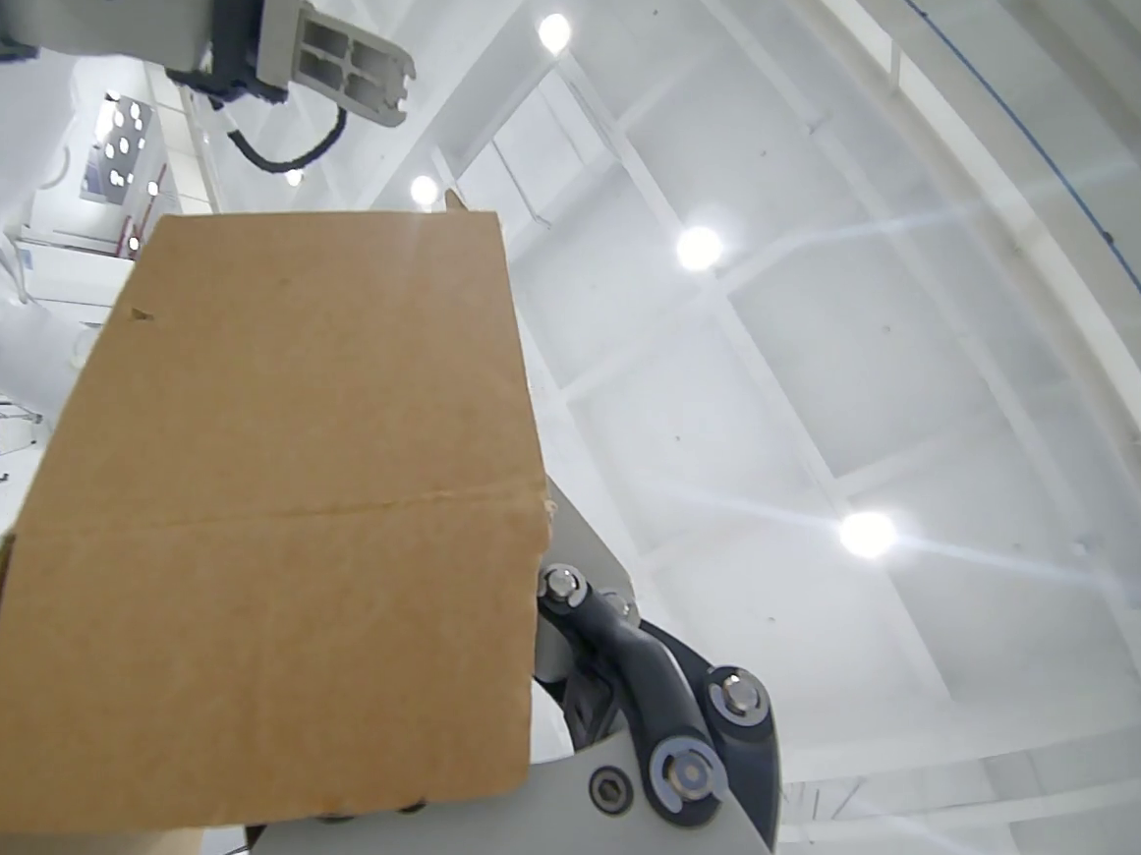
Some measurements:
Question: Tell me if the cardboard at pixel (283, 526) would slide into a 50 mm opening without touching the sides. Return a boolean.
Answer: False

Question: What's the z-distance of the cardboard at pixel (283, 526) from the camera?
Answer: About 63 mm.

